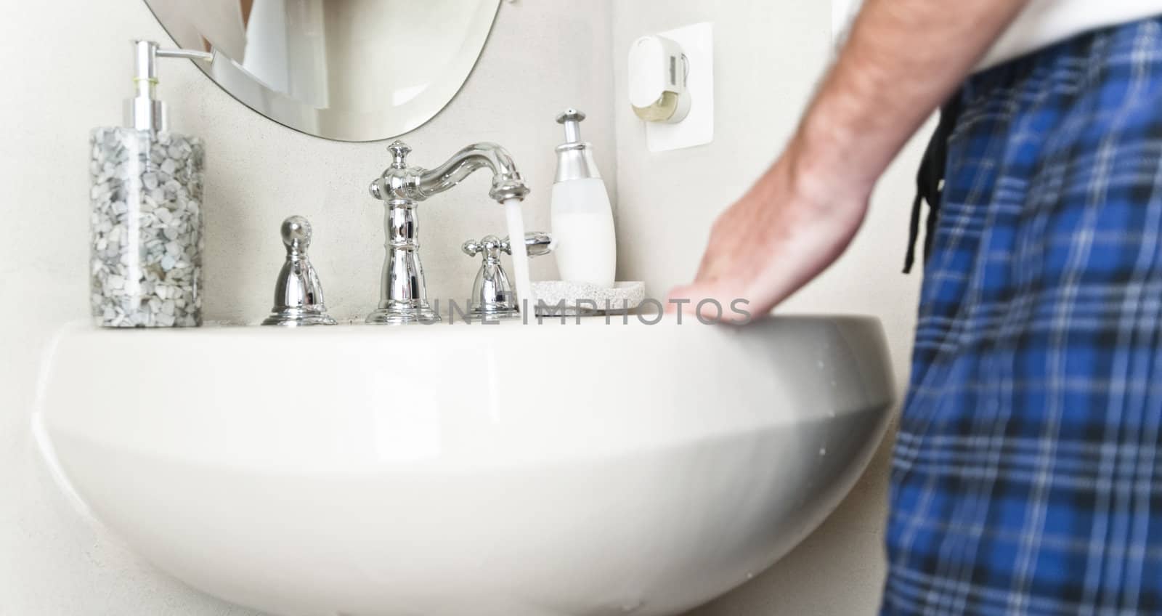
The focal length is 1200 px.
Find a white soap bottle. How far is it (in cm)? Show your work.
Pixel: (581, 212)
Endpoints: (567, 110), (590, 284)
Span in pixels = √((590 - 567)² + (284 - 110)²) = 176 px
Physical span ≈ 15.5 cm
Distance from the camera = focal length · physical span / span in pixels = 1200 · 15.5 / 176 = 105.7 cm
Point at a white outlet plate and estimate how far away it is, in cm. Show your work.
Pixel: (697, 91)
Endpoints: (677, 149), (707, 22)
Span in pixels = √((707 - 677)² + (149 - 22)²) = 130 px
Physical span ≈ 12.5 cm
Distance from the camera = focal length · physical span / span in pixels = 1200 · 12.5 / 130 = 115.4 cm
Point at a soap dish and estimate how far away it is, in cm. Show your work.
Pixel: (586, 298)
Endpoints: (537, 299), (645, 296)
Span in pixels = √((645 - 537)² + (299 - 296)²) = 108 px
Physical span ≈ 9.0 cm
Distance from the camera = focal length · physical span / span in pixels = 1200 · 9.0 / 108 = 100.0 cm
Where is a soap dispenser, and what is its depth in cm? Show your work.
Pixel: (147, 211)
Endpoints: (144, 327), (149, 41)
Span in pixels = √((149 - 144)² + (327 - 41)²) = 286 px
Physical span ≈ 18.8 cm
Distance from the camera = focal length · physical span / span in pixels = 1200 · 18.8 / 286 = 78.9 cm
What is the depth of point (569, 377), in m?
0.622
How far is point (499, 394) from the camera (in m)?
0.605
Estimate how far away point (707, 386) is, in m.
0.666
